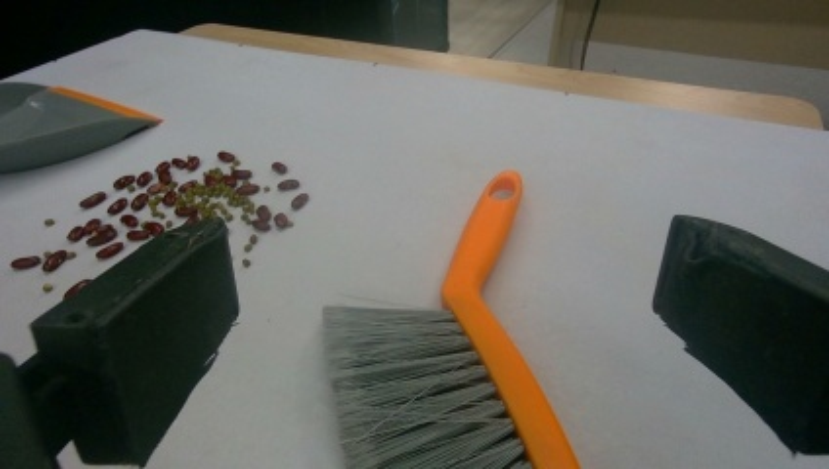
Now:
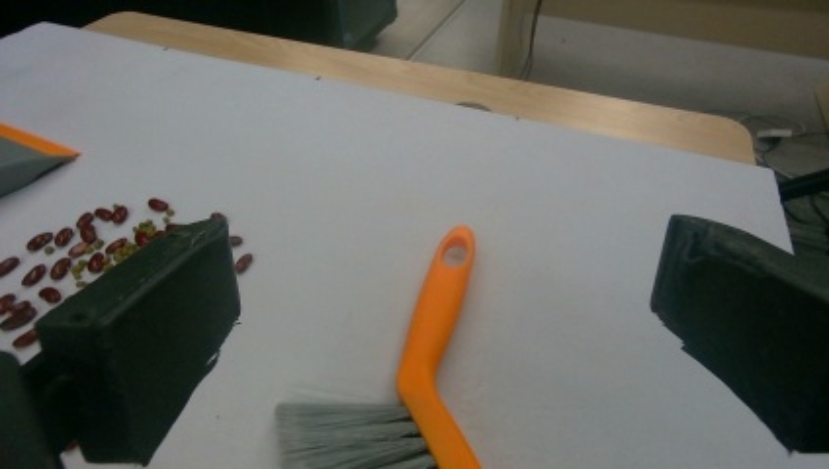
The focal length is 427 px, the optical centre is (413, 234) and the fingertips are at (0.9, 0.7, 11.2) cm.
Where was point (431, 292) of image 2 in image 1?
[478, 218]
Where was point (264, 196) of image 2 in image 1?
[322, 150]
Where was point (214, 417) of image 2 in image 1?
[265, 320]
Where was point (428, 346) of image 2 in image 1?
[475, 262]
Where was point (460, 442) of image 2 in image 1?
[505, 340]
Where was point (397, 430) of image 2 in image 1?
[440, 329]
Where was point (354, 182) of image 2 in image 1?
[405, 140]
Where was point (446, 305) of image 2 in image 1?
[493, 229]
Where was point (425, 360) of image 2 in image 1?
[471, 273]
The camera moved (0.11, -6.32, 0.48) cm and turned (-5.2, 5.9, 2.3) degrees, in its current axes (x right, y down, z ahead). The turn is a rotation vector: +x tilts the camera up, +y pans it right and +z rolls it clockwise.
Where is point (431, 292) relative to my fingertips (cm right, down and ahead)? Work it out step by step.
Same point in image 1: (478, 218)
Lens distortion: small
With the camera's turn undone = (478, 218) rotated by (5.2, -5.9, -2.3) degrees = (432, 178)
Shift in y = 178 − 292 = -114 px
Pixels from centre = 178 − 234 = -56 px
Depth = (focal length × move down − pixels from centre × move ahead) ÷ shift = (427 × (-6.32) − (-56) × 0.48) ÷ (-114) = (-2698.64 − (-26.88)) ÷ (-114) = -2671.76 ÷ (-114) = 23.4 cm
Right of the camera = (x − centre x) × depth ÷ focal length = (431 − 413) × 23.4 ÷ 427 = 1.0 cm
Down from the camera = (y − centre y) × depth ÷ focal length = (292 − 234) × 23.4 ÷ 427 = 3.2 cm
Offset = (right, down, depth) − fingertips = (1.0, 3.2, 23.4) − (0.9, 0.7, 11.2) = (0.1, 2.5, 12.2) cm
Between the fingers? no
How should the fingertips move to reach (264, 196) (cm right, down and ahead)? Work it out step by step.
Same point in image 1: (322, 150)
Lens distortion: small
With the camera's turn undone = (322, 150) rotated by (5.2, -5.9, -2.3) degrees = (268, 111)
Shift in y = 111 − 196 = -85 px
Pixels from centre = 111 − 234 = -123 px
Depth = (focal length × move down − pixels from centre × move ahead) ÷ shift = (427 × (-6.32) − (-123) × 0.48) ÷ (-85) = (-2698.64 − (-59.04)) ÷ (-85) = -2639.6 ÷ (-85) = 31.1 cm
Right of the camera = (x − centre x) × depth ÷ focal length = (264 − 413) × 31.1 ÷ 427 = -10.9 cm
Down from the camera = (y − centre y) × depth ÷ focal length = (196 − 234) × 31.1 ÷ 427 = -2.8 cm
Offset = (right, down, depth) − fingertips = (-10.9, -2.8, 31.1) − (0.9, 0.7, 11.2) = (-11.8, -3.5, 19.9) cm
Between the fingers? no
